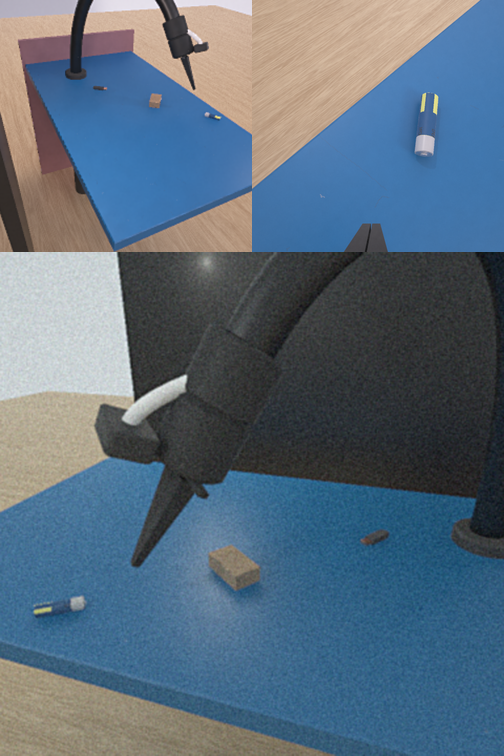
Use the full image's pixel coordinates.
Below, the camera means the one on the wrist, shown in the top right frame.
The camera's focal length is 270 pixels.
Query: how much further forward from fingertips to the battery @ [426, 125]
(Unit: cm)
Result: 8.9 cm
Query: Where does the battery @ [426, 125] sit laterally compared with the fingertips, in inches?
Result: Right: 1.4 in
